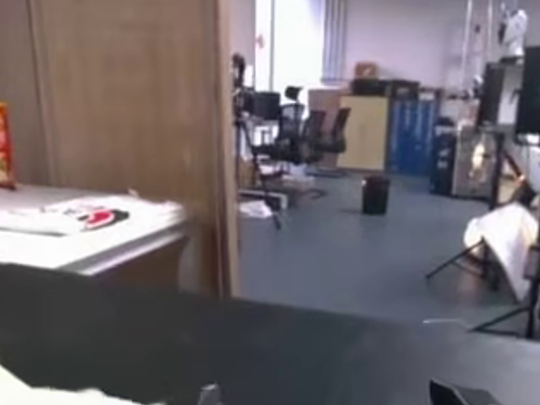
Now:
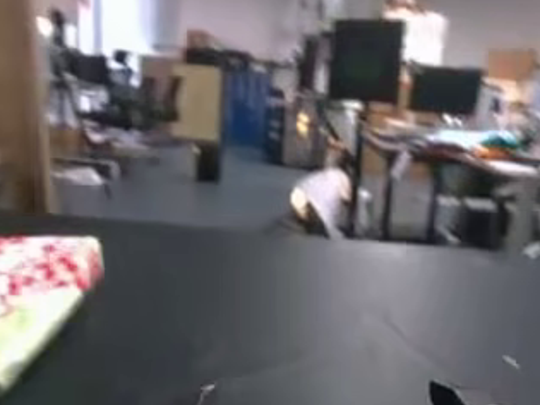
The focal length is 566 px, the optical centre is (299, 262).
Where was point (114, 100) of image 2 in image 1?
[284, 134]
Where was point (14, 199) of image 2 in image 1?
[197, 252]
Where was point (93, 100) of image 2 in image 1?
[265, 135]
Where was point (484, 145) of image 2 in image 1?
out of view
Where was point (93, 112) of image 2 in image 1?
[265, 146]
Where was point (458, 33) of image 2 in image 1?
out of view
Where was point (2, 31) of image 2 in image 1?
[195, 87]
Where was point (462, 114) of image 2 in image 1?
out of view
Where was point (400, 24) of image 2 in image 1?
out of view
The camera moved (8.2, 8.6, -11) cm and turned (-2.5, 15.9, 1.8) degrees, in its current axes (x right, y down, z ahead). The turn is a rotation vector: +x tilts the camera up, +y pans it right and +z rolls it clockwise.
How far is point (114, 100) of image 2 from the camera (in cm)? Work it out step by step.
In image 1: (284, 134)
Lens distortion: small
Corrected for the turn = (284, 134) rotated by (2.5, -15.9, -1.8) degrees = (116, 104)
Disparity in y = 104 − 100 = 4 px, too small to triangulate
Depth ≈ 602.0 cm
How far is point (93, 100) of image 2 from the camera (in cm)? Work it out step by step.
In image 1: (265, 135)
Lens distortion: small
Corrected for the turn = (265, 135) rotated by (2.5, -15.9, -1.8) degrees = (94, 104)
Disparity in y = 104 − 100 = 4 px, too small to triangulate
Depth ≈ 592.1 cm
